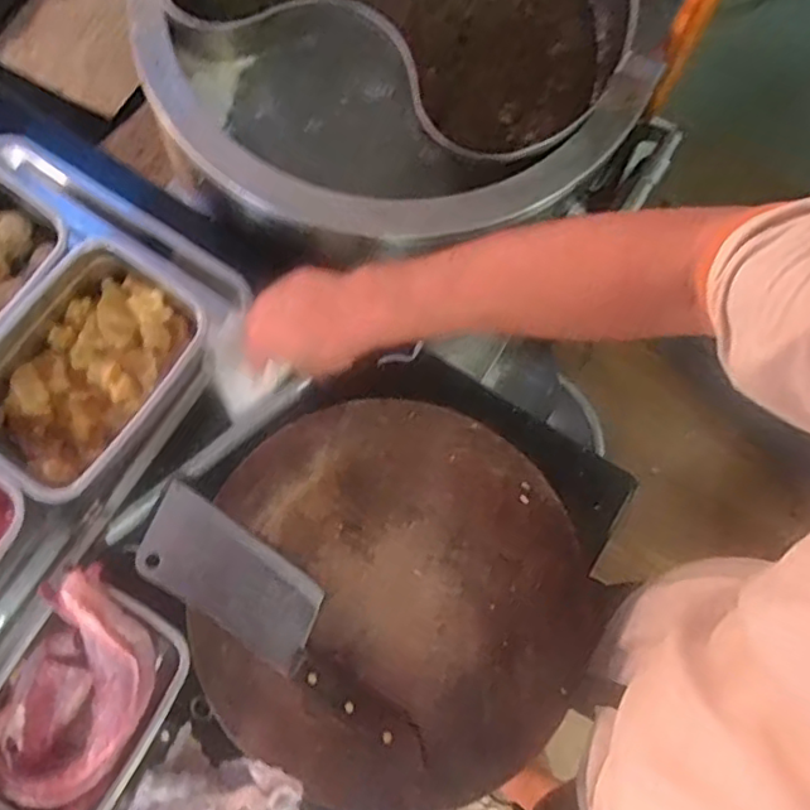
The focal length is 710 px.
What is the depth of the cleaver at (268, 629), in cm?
60.2
